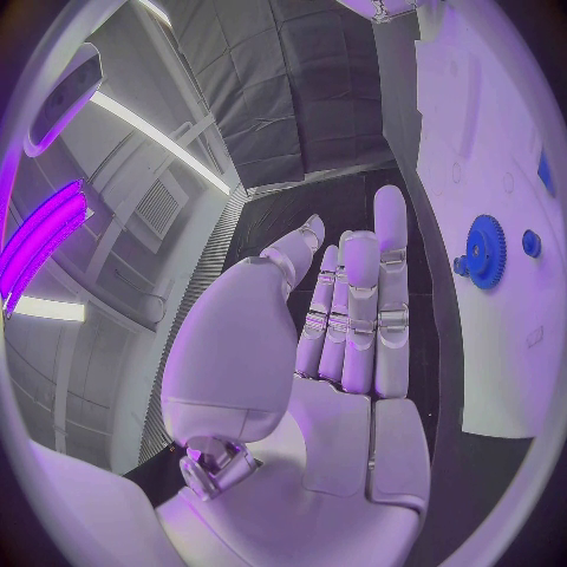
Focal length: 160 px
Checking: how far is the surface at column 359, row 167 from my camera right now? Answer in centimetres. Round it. 103 cm.
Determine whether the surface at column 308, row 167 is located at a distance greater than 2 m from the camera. Nope.
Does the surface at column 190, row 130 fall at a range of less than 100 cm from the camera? Nope.
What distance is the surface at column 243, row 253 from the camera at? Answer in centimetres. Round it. 118 cm.
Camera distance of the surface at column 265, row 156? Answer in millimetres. 1137 mm.
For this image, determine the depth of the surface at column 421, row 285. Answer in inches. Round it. 24 in.
